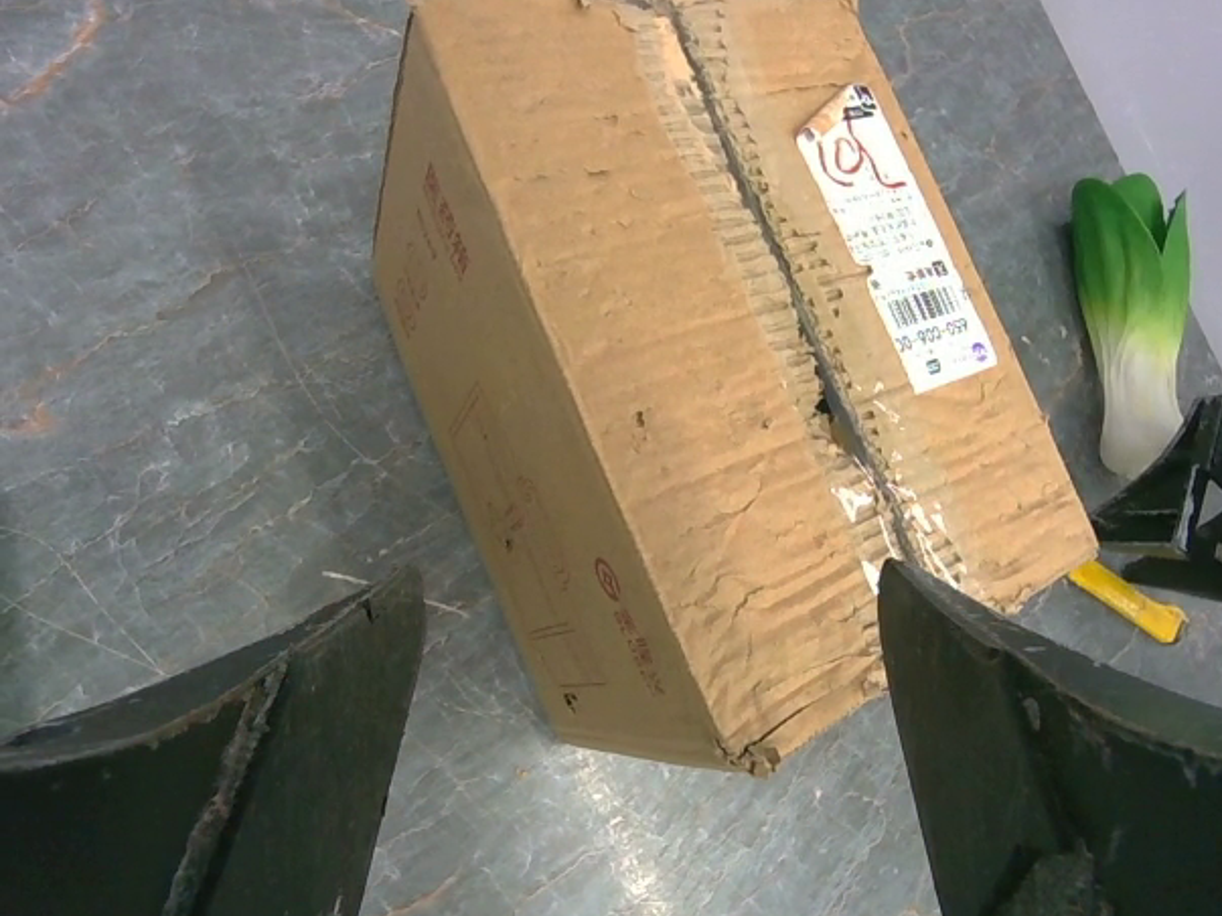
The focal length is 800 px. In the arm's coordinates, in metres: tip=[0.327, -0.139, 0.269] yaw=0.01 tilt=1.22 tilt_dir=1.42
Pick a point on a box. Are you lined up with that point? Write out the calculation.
Box: at (710, 382)
Spot straight below the gripper: (447, 681)
Error right in the image ≈ 0.049 m
Error up in the image ≈ 0.080 m
Image right, in the arm's axes = (cos(yaw), sin(yaw)) = (cos(0.01), sin(0.01)) = (1.000, 0.010)
Image up, in the arm's axes = (-sin(yaw), cos(yaw)) = (-0.010, 1.000)
Move = error right × image right + error up × image up = 0.049 × (1.000, 0.010) + 0.080 × (-0.010, 1.000) = (0.048, 0.080) m
Target = tip + move = (0.327, -0.139) + (0.048, 0.080) = (0.375, -0.059) m
Distance to move = √(0.048² + 0.080²) = 0.093 m
Lined up (within 0.02 m)? 0.093 ≥ 0.02, so no
